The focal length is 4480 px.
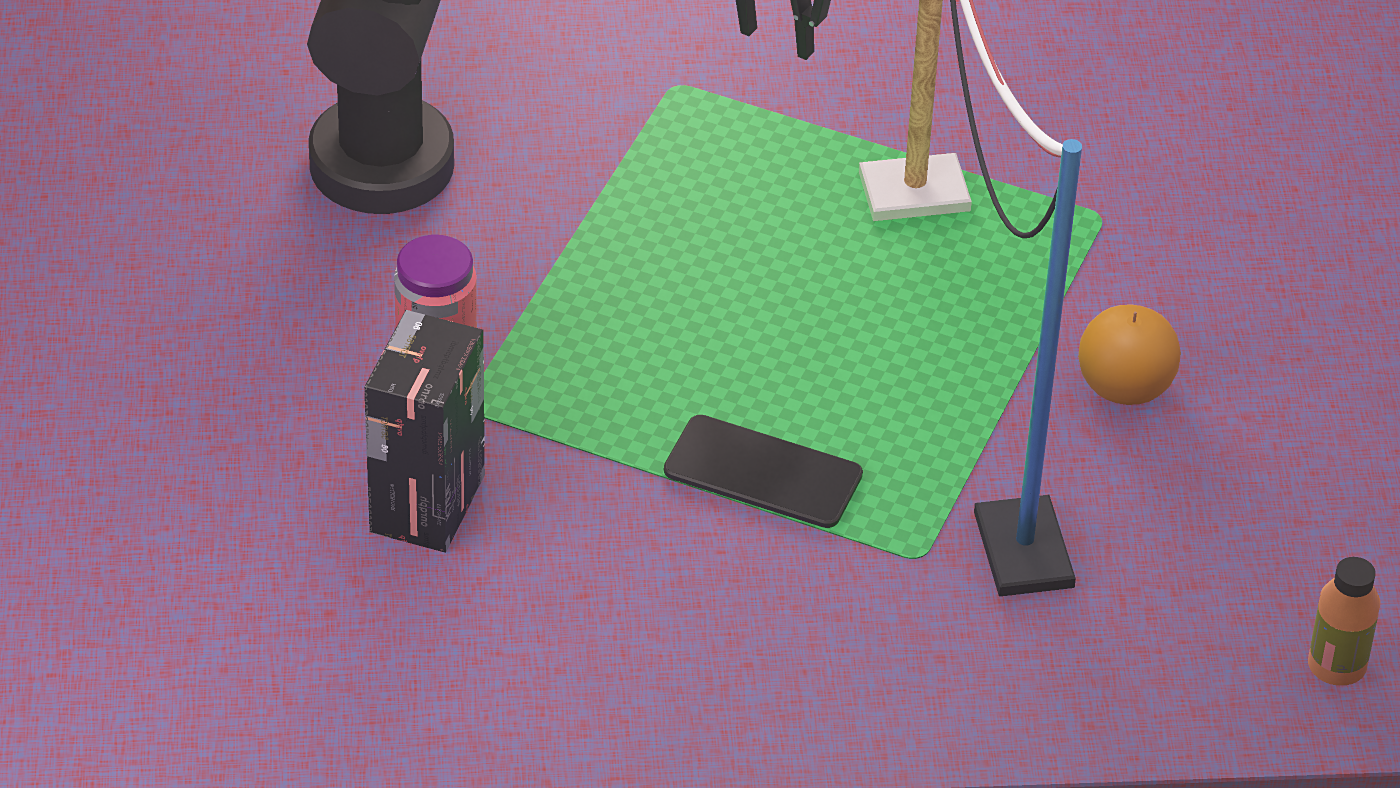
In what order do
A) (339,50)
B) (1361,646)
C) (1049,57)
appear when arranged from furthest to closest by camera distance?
1. (1049,57)
2. (339,50)
3. (1361,646)

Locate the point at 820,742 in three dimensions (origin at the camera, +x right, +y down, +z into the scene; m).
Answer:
(0.092, 0.266, 3.427)

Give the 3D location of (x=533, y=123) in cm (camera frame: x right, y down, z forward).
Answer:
(-14.5, -23.5, 390.2)

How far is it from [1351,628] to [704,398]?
57.8 cm

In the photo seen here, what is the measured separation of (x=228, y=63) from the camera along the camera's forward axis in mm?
3945

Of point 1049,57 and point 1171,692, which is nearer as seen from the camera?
point 1171,692

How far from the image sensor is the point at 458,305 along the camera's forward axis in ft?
11.712

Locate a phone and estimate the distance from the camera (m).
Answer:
(763, 471), 3.609 m

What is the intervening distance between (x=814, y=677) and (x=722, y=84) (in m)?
0.685

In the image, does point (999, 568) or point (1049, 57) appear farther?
point (1049, 57)

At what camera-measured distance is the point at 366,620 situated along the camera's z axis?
3500mm

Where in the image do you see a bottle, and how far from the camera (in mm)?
[1345, 624], 3431 mm

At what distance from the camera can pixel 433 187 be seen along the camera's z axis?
3818 millimetres

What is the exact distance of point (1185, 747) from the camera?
3434 millimetres

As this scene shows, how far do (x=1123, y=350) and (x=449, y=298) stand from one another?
21.57 inches

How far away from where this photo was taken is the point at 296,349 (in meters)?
3.703

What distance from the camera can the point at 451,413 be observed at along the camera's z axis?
3459 millimetres

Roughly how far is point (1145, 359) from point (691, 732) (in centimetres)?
50.8

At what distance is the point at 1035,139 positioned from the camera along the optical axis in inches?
131.87
